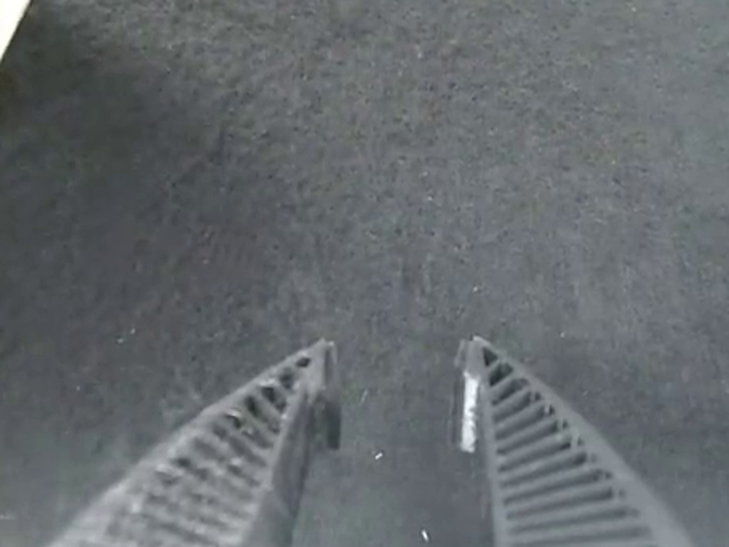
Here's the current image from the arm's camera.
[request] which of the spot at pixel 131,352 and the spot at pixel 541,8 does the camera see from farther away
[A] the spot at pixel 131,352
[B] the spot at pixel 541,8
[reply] B
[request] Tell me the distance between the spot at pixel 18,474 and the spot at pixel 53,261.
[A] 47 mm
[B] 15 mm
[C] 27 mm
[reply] A
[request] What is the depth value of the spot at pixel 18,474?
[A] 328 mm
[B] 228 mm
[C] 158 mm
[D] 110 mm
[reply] C
